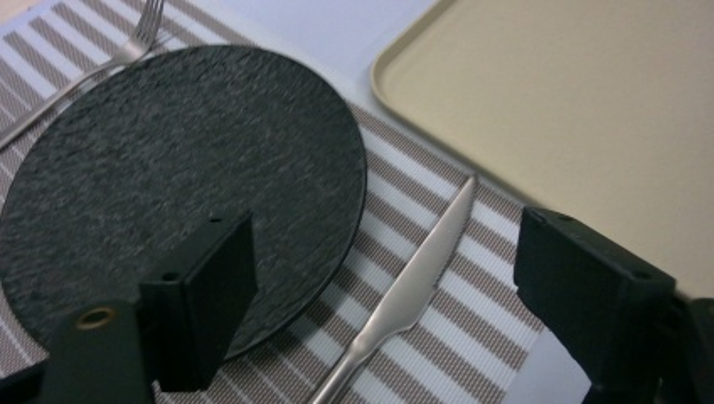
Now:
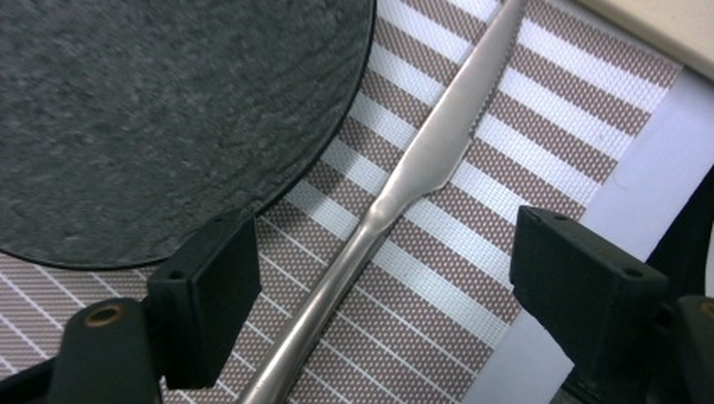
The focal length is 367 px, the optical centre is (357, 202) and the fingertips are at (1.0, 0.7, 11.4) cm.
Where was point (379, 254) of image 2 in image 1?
[358, 382]
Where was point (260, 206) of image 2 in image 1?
[266, 334]
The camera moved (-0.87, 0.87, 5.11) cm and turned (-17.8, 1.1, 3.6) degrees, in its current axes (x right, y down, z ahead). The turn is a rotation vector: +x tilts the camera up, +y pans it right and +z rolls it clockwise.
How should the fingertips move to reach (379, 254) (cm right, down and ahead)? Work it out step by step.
In image 1: (358, 382)
Lens distortion: small
Corrected for the turn = (358, 382) rotated by (17.8, -1.1, -3.6) degrees = (358, 256)
Shift in x = 358 - 379 = -21 px
Pixels from centre = 358 - 357 = 1 px
Depth = (focal length * move right - pixels from centre * move ahead) / shift = (367 * (-0.87) - 1 * 5.11) / (-21) = (-319.29 - 5.11) / (-21) = -324.4 / (-21) = 15.4 cm
Right of the camera = (x - centre x) * depth / focal length = (379 - 357) * 15.4 / 367 = 0.9 cm
Down from the camera = (y - centre y) * depth / focal length = (254 - 202) * 15.4 / 367 = 2.2 cm
From the fingertips = (right, down, depth) - fingertips = (0.9, 2.2, 15.4) - (1.0, 0.7, 11.4) = (-0.1, 1.5, 4.0) cm
Would closing now pinch that exact spot? no
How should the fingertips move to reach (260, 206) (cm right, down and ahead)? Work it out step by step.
In image 1: (266, 334)
Lens distortion: small, but there's too little parallax to triangulate reliably
Depth: about 14.0 cm
Right of the camera = (x - centre x) * depth / focal length = (260 - 357) * 14.0 / 367 = -3.7 cm
Down from the camera = (y - centre y) * depth / focal length = (206 - 202) * 14.0 / 367 = 0.2 cm
From the fingertips = (right, down, depth) - fingertips = (-3.7, 0.2, 14.0) - (1.0, 0.7, 11.4) = (-4.7, -0.5, 2.6) cm
Would closing now pinch that exact spot? no
